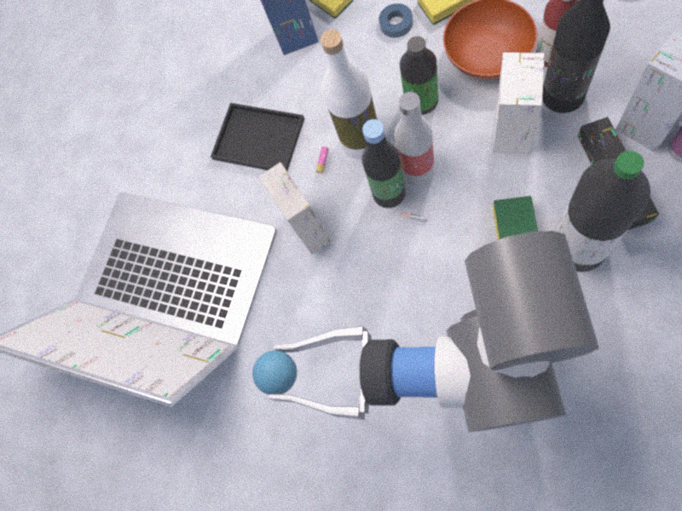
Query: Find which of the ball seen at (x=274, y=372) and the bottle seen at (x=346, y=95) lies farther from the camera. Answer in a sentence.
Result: Of the ball seen at (x=274, y=372) and the bottle seen at (x=346, y=95), the one with the larger depth is the bottle.
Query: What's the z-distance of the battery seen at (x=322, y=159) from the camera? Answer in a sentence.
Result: Looking through the camera, the battery seen at (x=322, y=159) is about 112.4 centimeters away.
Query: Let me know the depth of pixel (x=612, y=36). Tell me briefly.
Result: Pixel (x=612, y=36) is at a depth of 111.4 centimeters.
